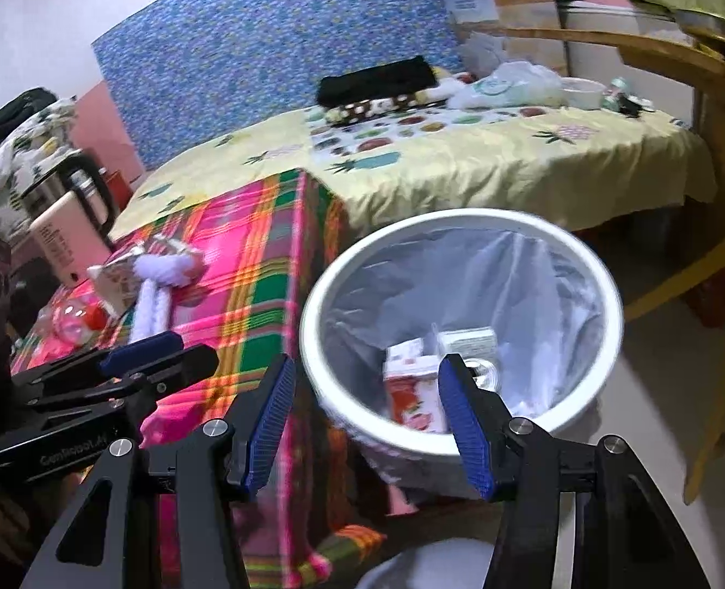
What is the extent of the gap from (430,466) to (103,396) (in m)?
0.183

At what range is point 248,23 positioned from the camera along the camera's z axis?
3.342 feet

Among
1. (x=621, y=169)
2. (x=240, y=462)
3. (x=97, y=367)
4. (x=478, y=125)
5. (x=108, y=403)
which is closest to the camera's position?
(x=240, y=462)

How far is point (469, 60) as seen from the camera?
1118 mm

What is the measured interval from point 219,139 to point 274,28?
0.565 meters

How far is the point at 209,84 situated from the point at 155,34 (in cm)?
40.9

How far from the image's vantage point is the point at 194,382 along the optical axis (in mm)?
155

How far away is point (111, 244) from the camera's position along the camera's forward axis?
522 millimetres

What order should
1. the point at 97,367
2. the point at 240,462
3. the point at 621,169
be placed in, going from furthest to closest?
the point at 621,169 → the point at 97,367 → the point at 240,462

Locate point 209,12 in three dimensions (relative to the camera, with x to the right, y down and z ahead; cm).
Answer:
(-66.0, -120.1, 94.2)

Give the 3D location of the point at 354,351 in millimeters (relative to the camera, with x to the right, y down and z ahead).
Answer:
(-7, 52, 302)

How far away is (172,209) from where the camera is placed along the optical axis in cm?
83.3

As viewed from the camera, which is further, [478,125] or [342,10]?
[342,10]

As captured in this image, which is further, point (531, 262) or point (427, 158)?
point (427, 158)

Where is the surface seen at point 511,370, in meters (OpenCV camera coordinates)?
(0.158, 0.083, 0.328)

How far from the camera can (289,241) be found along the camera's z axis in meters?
0.368

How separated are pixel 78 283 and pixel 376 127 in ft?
2.874

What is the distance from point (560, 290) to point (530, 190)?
396 millimetres

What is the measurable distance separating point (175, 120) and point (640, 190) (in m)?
1.779

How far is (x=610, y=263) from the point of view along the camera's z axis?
32.94 inches

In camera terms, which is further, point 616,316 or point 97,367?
point 616,316

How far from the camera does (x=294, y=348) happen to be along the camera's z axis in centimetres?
26.2

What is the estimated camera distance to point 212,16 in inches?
37.72
